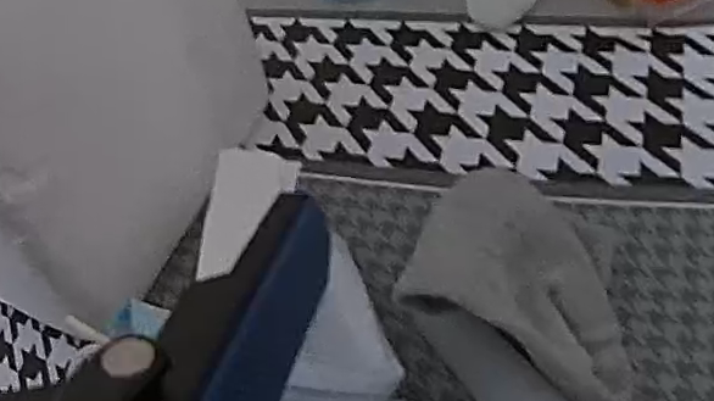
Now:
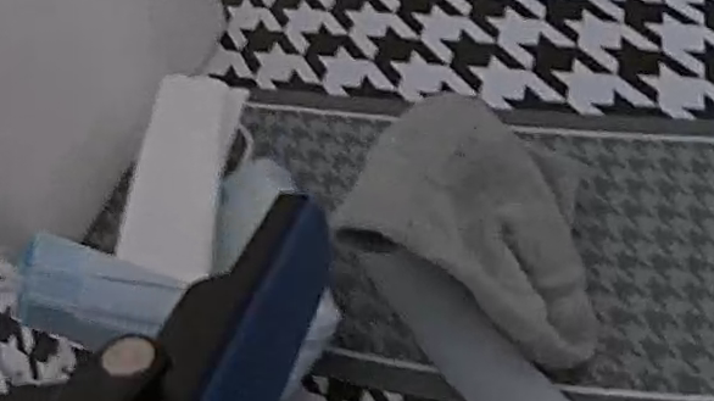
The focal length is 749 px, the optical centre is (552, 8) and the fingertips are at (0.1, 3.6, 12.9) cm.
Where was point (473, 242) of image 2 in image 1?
[524, 304]
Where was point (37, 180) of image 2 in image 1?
[105, 247]
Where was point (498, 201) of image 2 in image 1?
[544, 267]
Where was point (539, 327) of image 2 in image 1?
[585, 378]
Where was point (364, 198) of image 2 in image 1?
[424, 266]
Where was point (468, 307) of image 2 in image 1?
[521, 362]
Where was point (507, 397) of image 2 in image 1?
out of view
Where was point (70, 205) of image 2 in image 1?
[133, 268]
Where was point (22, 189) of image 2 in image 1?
[91, 255]
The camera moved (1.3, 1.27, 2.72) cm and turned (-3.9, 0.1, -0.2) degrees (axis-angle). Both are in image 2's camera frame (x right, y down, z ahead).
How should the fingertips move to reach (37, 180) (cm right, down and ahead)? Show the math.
Same point in image 1: (105, 247)
Lens distortion: too large to triangulate
Depth ≈ 22.2 cm
Right of the camera ≈ -18.9 cm
Down from the camera ≈ 6.4 cm
From the fingertips = (right, down, depth) - fingertips = (-18.9, 6.4, 22.2) - (0.1, 3.6, 12.9) = (-19.0, 2.8, 9.3) cm
Would closing now pinch that exact spot? no
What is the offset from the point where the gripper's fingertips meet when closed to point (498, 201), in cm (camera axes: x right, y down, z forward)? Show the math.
Same point in image 1: (544, 267)
Lens distortion: small
With the camera's turn undone = (544, 267) rotated by (3.9, -0.1, 0.2) degrees = (542, 211)
Disparity in x = 542 - 498 = 44 px
Pixels from centre = 542 - 552 = -10 px
Depth = (focal length · move right - pixels from centre · move ahead) / disparity = (749 · 1.3 - (-10) · 2.72) / 44 = (973.7 - (-27.2)) / 44 = 1000.9 / 44 = 22.7 cm
Right of the camera ≈ -1.6 cm
Down from the camera ≈ 6.0 cm
From the fingertips = (right, down, depth) - fingertips = (-1.6, 6.0, 22.7) - (0.1, 3.6, 12.9) = (-1.7, 2.4, 9.8) cm
Would closing now pinch that exact spot? no
